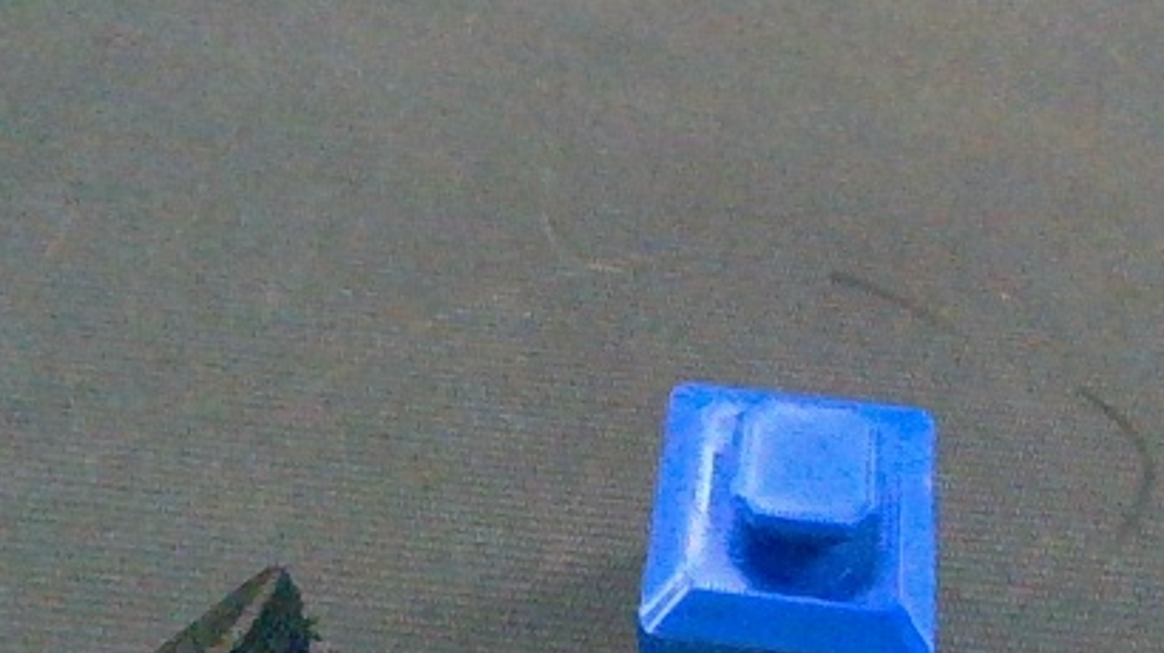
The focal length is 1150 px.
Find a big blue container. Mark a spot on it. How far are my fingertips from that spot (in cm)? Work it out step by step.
Where the fingertips would meet: at (802, 631), depth ≈ 10.0 cm
Big blue container: at (784, 608), depth ≈ 17.2 cm
Forward = object depth - fingertip depth = 17.2 - 10.0 = 7.2 cm
Right of the fingertips ≈ 0.4 cm
Down from the fingertips ≈ 1.3 cm
Straight-line distance = sqrt(forward^2 + right^2 + down^2) = sqrt(7.2^2 + 0.4^2 + 1.3^2) = 7.3 cm
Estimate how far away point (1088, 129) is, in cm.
34.7
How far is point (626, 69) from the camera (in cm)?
35.3
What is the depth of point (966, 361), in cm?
29.1
